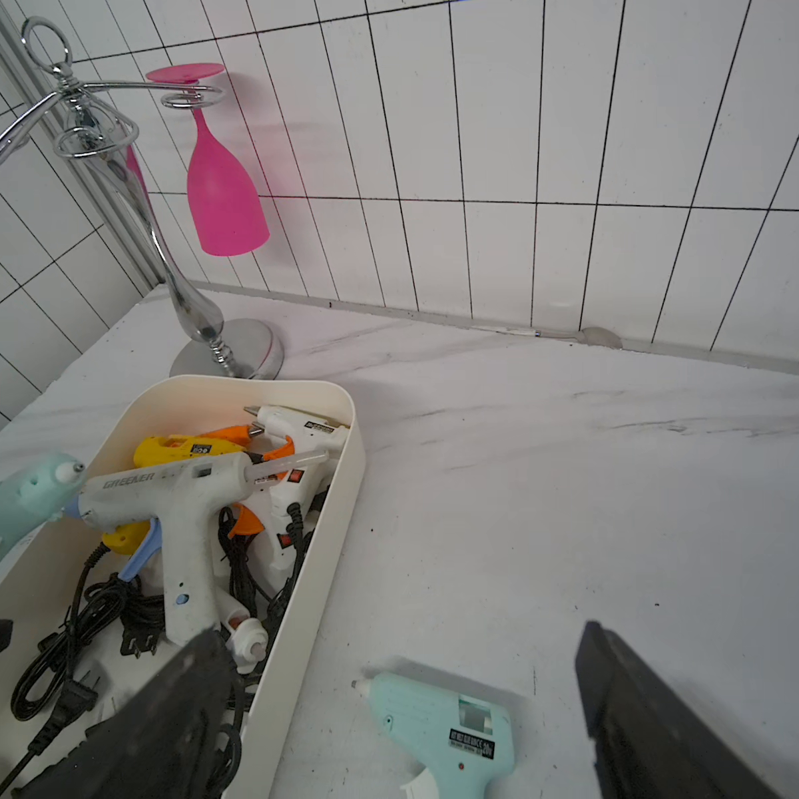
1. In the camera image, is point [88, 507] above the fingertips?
yes
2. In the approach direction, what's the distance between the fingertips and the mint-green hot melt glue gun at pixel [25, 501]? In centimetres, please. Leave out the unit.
13.6
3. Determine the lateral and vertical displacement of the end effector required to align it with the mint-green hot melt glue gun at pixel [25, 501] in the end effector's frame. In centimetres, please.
21.6 left / 7.2 down
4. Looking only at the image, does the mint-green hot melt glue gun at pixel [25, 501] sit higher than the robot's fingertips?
yes
